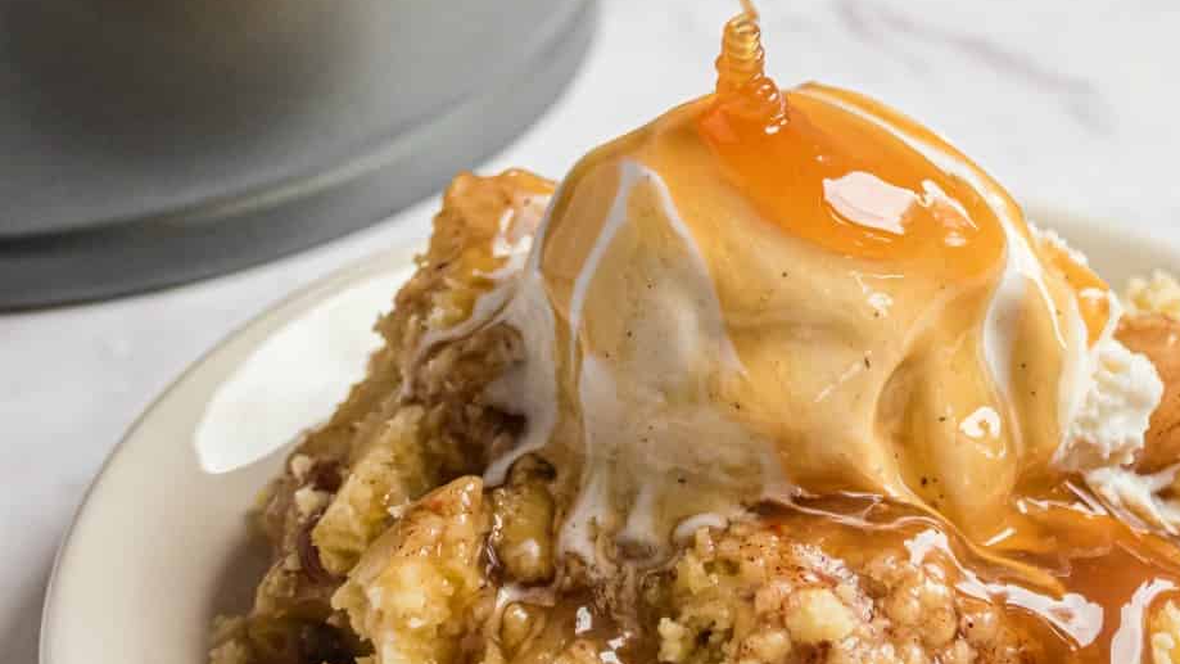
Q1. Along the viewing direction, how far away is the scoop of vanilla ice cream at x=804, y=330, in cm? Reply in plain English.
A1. 41.8 cm from the camera.

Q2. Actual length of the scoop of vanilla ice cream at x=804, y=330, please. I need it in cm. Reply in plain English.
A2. It's about 7.3 cm long.

